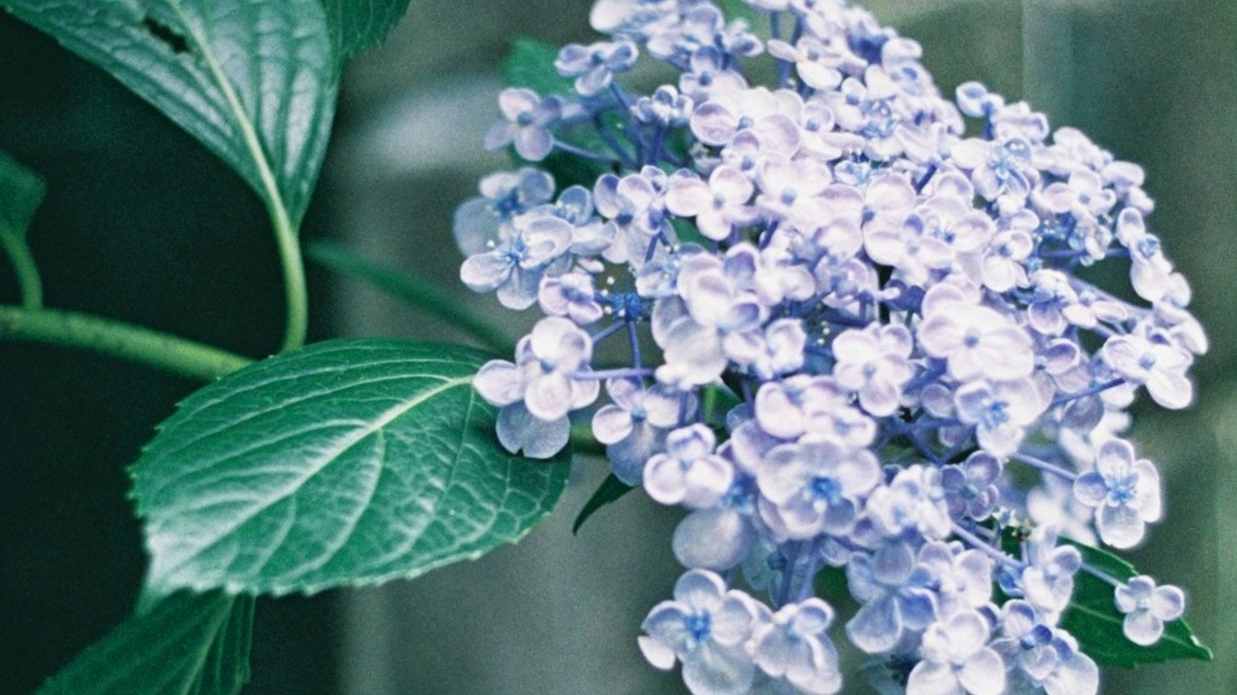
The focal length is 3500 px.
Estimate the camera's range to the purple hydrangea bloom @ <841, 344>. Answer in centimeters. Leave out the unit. 52.5
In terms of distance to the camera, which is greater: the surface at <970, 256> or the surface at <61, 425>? surface at <61, 425>
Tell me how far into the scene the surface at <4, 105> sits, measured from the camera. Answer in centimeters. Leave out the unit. 97.9
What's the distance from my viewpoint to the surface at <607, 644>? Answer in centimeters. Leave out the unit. 105.2
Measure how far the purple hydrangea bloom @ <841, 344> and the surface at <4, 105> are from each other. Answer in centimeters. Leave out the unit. 49.9
